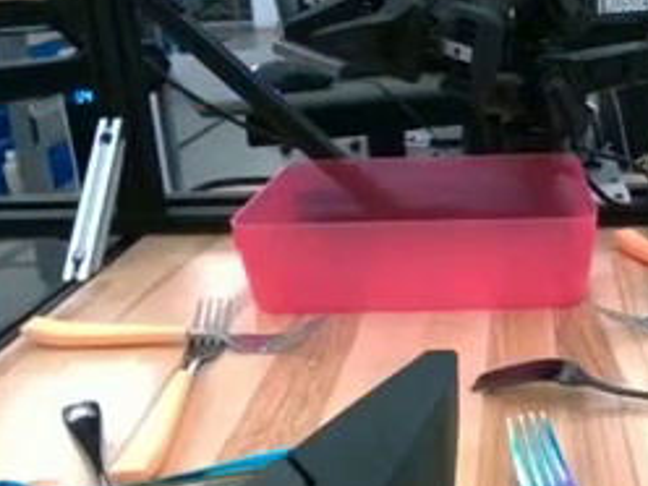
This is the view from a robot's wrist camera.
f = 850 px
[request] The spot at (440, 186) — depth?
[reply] Around 72.2 centimetres
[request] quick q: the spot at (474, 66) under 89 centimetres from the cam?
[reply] Yep
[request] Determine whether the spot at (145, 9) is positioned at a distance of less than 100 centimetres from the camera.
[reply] Yep
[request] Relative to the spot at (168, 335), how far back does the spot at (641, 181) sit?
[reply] Around 20.3 centimetres
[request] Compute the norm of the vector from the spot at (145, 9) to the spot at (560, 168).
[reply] Around 37.1 centimetres
